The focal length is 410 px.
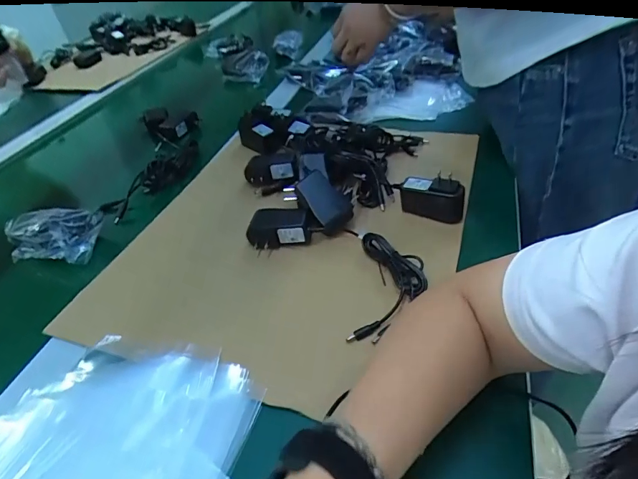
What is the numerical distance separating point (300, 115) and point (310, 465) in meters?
0.650

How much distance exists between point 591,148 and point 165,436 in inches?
21.13

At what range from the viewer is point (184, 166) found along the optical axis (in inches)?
27.04

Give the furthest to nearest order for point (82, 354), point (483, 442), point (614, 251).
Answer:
1. point (82, 354)
2. point (483, 442)
3. point (614, 251)

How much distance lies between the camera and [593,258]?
8.90 inches

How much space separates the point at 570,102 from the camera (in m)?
0.460

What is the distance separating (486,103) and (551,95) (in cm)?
13.6

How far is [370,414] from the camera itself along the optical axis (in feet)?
0.972

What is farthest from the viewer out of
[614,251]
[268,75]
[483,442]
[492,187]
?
[268,75]

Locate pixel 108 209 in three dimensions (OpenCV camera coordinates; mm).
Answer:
(-316, -45, 621)

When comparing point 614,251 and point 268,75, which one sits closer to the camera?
point 614,251

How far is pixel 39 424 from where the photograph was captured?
0.349 metres

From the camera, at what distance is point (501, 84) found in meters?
0.523

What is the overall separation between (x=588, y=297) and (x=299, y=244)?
0.315 metres

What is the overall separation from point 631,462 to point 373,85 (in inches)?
27.12

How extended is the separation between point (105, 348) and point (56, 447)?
0.094m

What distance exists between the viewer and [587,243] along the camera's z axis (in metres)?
0.238

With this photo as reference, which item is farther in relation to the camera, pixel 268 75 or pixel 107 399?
pixel 268 75

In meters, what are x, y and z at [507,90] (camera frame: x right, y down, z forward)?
(0.235, -0.185, 0.515)

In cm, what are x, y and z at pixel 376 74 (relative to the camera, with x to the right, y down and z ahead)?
(10.8, -31.0, 77.7)

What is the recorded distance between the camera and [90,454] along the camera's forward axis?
0.324 meters

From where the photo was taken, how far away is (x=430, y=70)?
0.818 metres

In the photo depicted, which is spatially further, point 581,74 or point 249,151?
point 249,151
